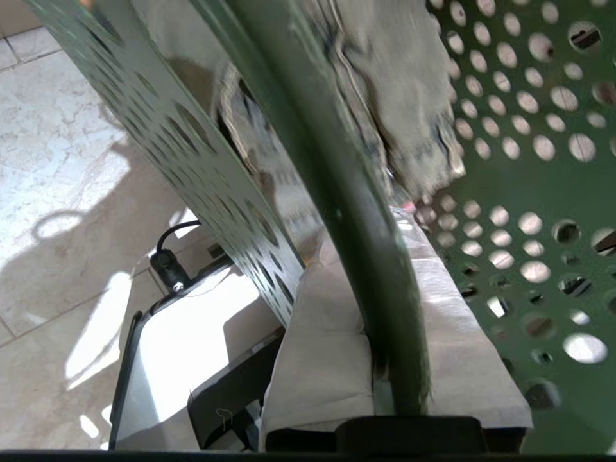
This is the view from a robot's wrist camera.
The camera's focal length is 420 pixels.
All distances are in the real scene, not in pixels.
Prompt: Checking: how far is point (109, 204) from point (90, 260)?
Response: Measured in 3D, the distance from point (109, 204) to point (90, 260) is 0.089m.

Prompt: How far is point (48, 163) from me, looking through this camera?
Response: Along the camera's viewing axis, point (48, 163) is 0.624m out.

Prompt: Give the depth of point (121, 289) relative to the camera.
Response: From the lens, point (121, 289) is about 0.662m away.

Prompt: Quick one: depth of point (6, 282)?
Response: The range from the camera to point (6, 282) is 0.622m.

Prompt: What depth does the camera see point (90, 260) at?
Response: In this image, the depth of point (90, 260) is roughly 0.651m.

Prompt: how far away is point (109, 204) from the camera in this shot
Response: Point (109, 204) lies at roughly 0.653m from the camera.

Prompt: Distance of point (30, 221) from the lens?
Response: Point (30, 221) lies at roughly 0.621m from the camera.

